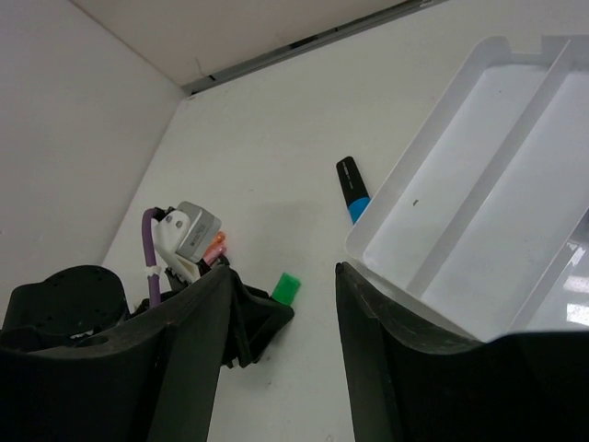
How far does the arm still need to advance before the fingertips are even with the green cap at column 287, row 287? I need it in mm.
125
How far do the arm's fingertips sit from the blue pen at column 354, row 191? I need it in mm.
273
